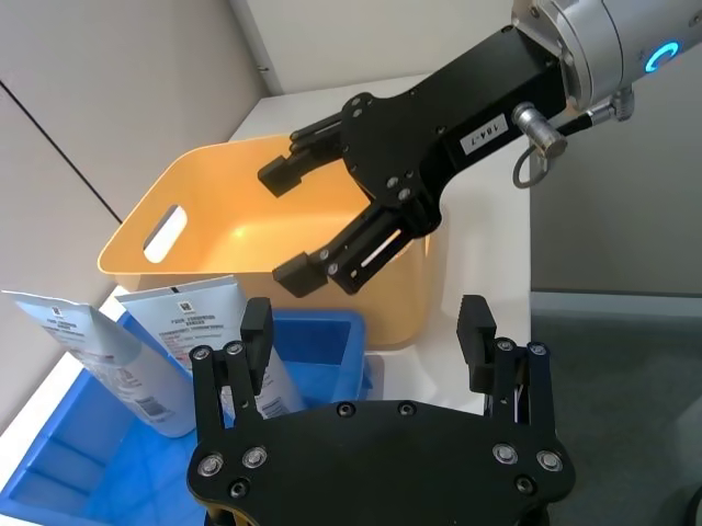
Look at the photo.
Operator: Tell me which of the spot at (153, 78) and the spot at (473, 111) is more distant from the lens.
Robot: The spot at (153, 78).
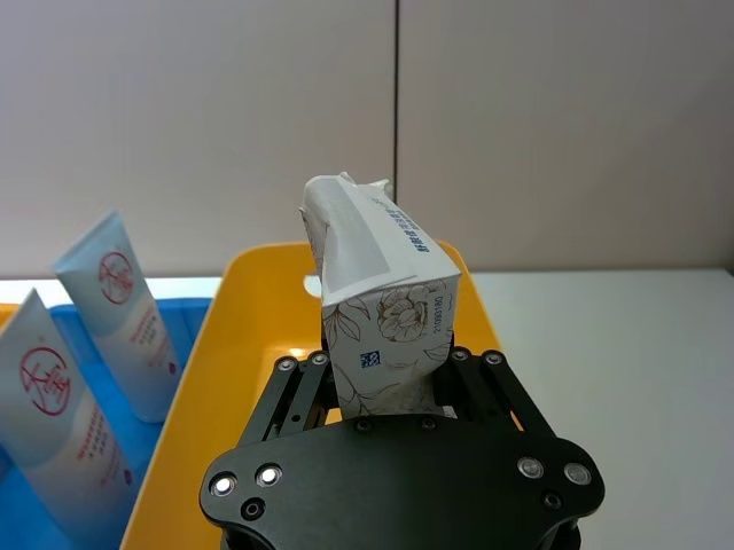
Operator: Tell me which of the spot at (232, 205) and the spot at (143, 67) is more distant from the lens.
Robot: The spot at (232, 205).
